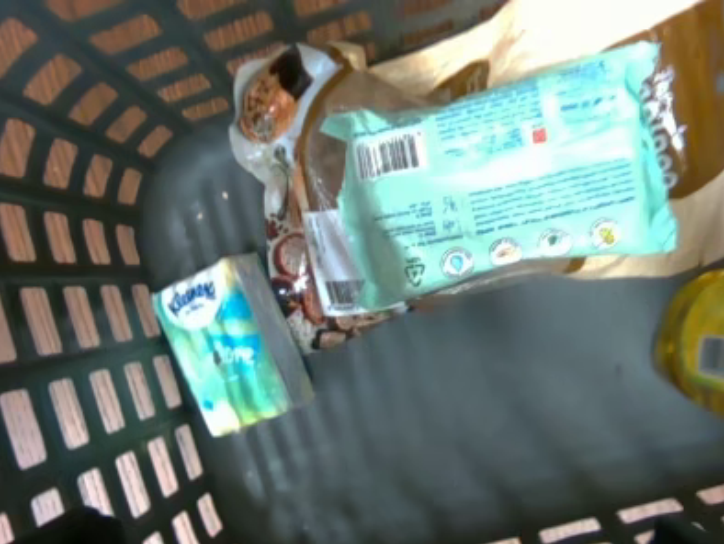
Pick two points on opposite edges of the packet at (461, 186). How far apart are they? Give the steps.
Real size ≈ 14.0 cm
Edge pixels: (308, 217), (654, 147)
Size in the image = √((654 − 308)² + (217 − 147)²) = 353 px
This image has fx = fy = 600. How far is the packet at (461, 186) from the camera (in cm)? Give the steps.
Depth = focal length × real size ÷ size in the image = 600 × 14.0 ÷ 353 = 23.8 cm
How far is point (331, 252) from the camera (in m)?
0.261
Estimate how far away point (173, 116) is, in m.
0.269
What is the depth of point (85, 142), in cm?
24.2
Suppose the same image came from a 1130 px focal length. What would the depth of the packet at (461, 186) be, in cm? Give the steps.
Depth = focal length × real size ÷ size in the image = 1130 × 14.0 ÷ 353 = 44.8 cm
